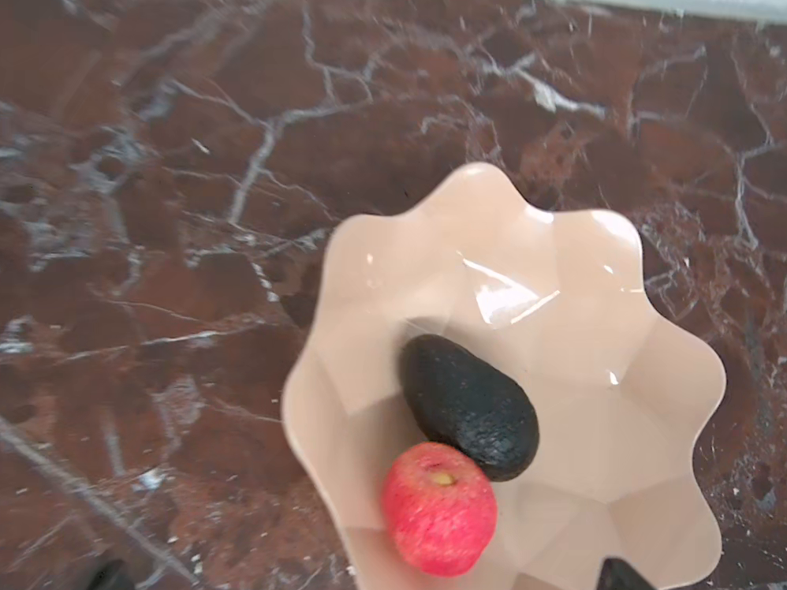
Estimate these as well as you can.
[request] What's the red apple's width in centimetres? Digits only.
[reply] 5.5
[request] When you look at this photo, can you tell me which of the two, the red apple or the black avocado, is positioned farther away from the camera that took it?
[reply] black avocado
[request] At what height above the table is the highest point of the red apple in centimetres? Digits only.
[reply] 7.9
